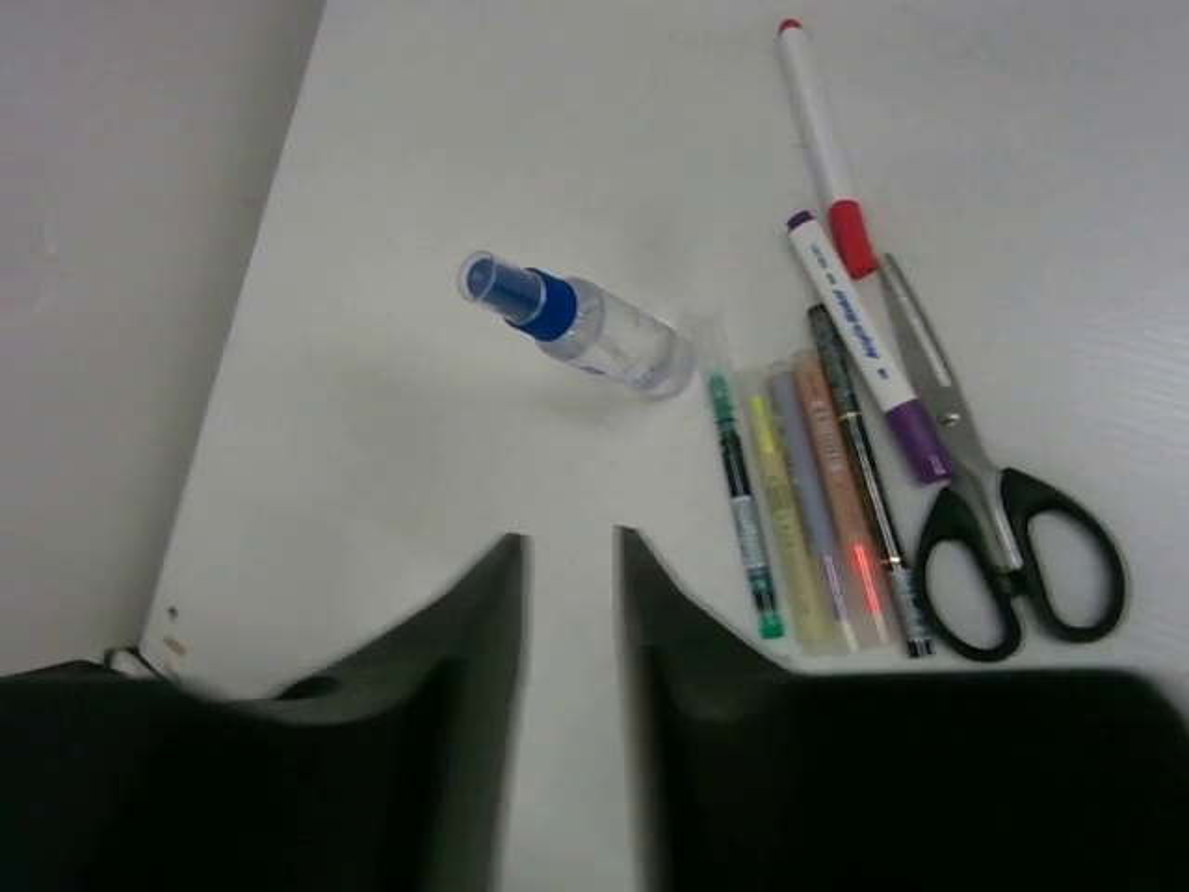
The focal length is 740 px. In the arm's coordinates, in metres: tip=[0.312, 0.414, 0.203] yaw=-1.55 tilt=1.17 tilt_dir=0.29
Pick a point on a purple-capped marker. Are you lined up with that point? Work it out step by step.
Purple-capped marker: at (905, 413)
Spot straight below the gripper: (817, 577)
Error right in the picture ≈ 0.040 m
Error up in the picture ≈ 0.058 m
Picture right, in the arm's axes = (cos(yaw), sin(yaw)) = (cos(-1.55), sin(-1.55)) = (0.021, -1.000)
Picture up, in the arm's axes = (-sin(yaw), cos(yaw)) = (1.000, 0.021)
Move = error right * picture right + error up * picture up = 0.040 * (0.021, -1.000) + 0.058 * (1.000, 0.021) = (0.059, -0.039) m
New position = tip + move = (0.312, 0.414) + (0.059, -0.039) = (0.371, 0.375) m
Length of the move = sqrt(0.059^2 + (-0.039)^2) = 0.071 m
Lined up (within 0.02 m)? 0.071 >= 0.02, so no
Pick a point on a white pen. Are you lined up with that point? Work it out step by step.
White pen: at (807, 91)
Spot straight below the gripper: (817, 577)
Error right in the picture ≈ 0.016 m
Error up in the picture ≈ 0.203 m
Picture right, in the arm's axes = (cos(yaw), sin(yaw)) = (cos(-1.55), sin(-1.55)) = (0.021, -1.000)
Picture up, in the arm's axes = (-sin(yaw), cos(yaw)) = (1.000, 0.021)
Move = error right * picture right + error up * picture up = 0.016 * (0.021, -1.000) + 0.203 * (1.000, 0.021) = (0.203, -0.012) m
New position = tip + move = (0.312, 0.414) + (0.203, -0.012) = (0.515, 0.402) m
Length of the move = sqrt(0.203^2 + (-0.012)^2) = 0.203 m
Lined up (within 0.02 m)? 0.203 >= 0.02, so no
